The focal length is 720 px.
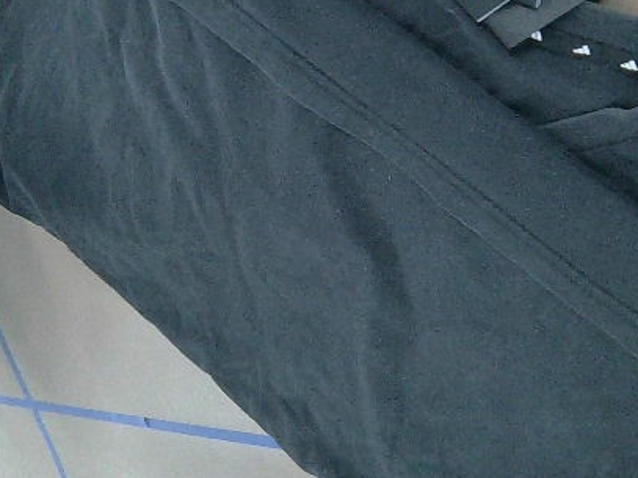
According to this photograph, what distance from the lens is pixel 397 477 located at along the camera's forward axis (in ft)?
1.42

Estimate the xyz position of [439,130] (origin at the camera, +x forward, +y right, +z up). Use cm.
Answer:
(32.6, 5.5, 4.9)

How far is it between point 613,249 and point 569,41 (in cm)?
8.9

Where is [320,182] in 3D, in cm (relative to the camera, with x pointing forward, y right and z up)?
(37.7, 0.1, 3.0)

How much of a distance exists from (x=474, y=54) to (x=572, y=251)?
95 mm

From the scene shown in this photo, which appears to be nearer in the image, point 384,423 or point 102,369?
point 384,423

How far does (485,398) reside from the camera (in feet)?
1.22

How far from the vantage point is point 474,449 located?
391 millimetres

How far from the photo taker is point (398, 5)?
316 mm

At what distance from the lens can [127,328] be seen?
54.2 centimetres

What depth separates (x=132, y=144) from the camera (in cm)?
44.3

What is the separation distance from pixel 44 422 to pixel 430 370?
0.44m

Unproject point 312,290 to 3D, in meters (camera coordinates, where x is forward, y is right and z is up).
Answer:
(0.409, -0.004, -0.029)

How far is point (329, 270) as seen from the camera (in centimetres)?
39.6

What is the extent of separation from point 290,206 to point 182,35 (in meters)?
0.11

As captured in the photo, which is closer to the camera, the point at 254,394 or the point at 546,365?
the point at 546,365

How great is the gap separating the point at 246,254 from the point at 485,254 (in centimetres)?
14.8

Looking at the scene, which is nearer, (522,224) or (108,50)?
(522,224)

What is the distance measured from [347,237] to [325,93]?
0.08 meters

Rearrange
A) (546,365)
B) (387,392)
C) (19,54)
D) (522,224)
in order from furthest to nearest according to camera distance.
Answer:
(19,54) > (387,392) > (546,365) > (522,224)

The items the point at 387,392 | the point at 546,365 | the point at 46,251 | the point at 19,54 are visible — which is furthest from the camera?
the point at 46,251

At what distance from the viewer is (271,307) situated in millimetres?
432

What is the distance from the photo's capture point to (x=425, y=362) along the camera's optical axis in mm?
384
